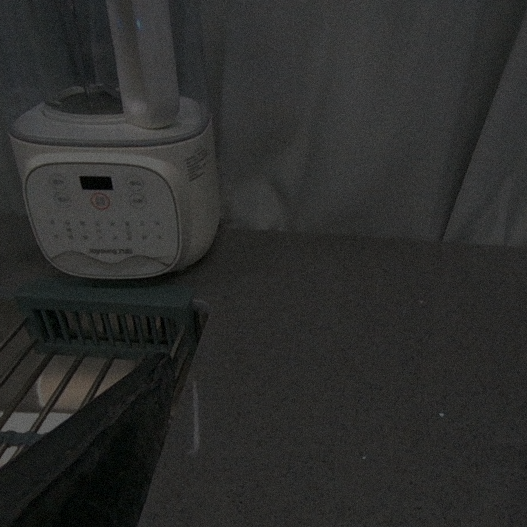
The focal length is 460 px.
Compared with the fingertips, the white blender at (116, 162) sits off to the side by 0.204 m left.
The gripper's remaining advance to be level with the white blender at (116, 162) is 0.362 m.
